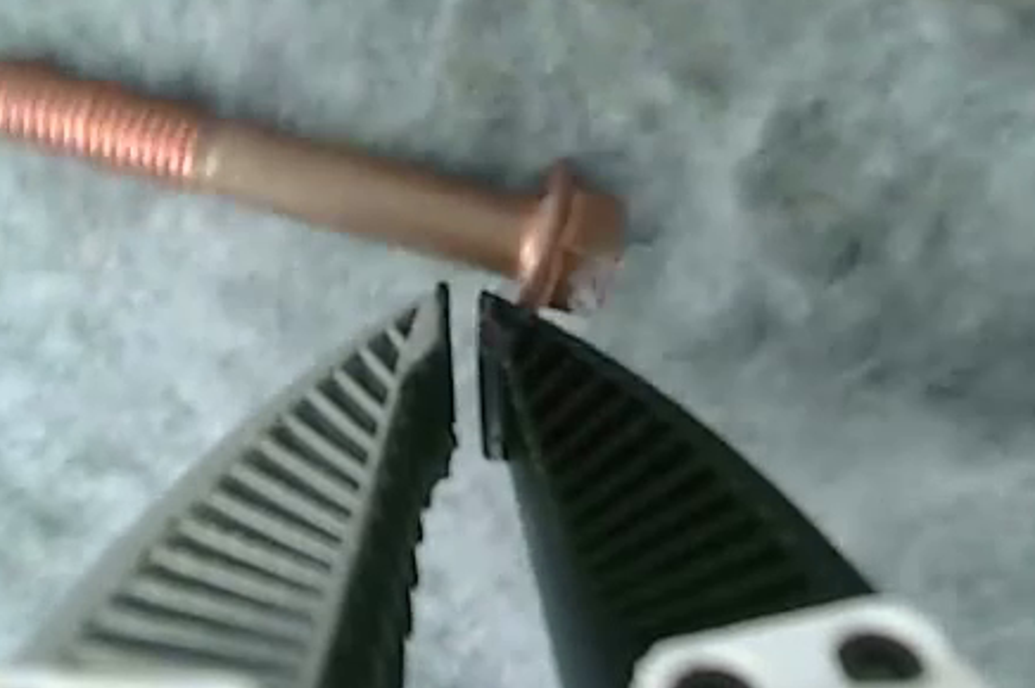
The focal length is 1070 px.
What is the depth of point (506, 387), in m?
0.115
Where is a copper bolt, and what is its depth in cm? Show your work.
Position in the image: (293, 179)
Edges: (2, 59), (615, 256)
Span in the image = √((615 − 2)² + (256 − 59)²) = 644 px
True span ≈ 7.2 cm
Depth = focal length × true span ÷ span in the image = 1070 × 7.2 ÷ 644 = 12.0 cm
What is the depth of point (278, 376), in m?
0.135
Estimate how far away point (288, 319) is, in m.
0.131
